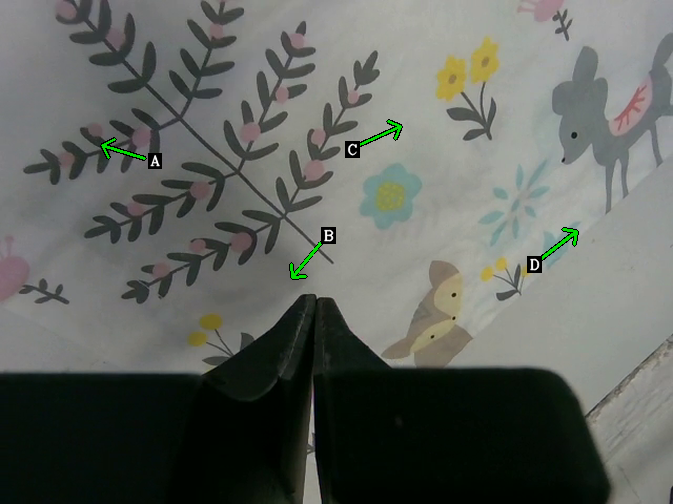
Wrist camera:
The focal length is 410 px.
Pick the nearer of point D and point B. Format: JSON {"estimate": "point B"}
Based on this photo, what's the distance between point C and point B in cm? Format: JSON {"estimate_cm": 7}
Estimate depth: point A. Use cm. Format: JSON {"estimate_cm": 11}
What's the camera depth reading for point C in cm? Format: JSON {"estimate_cm": 15}
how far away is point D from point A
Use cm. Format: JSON {"estimate_cm": 22}
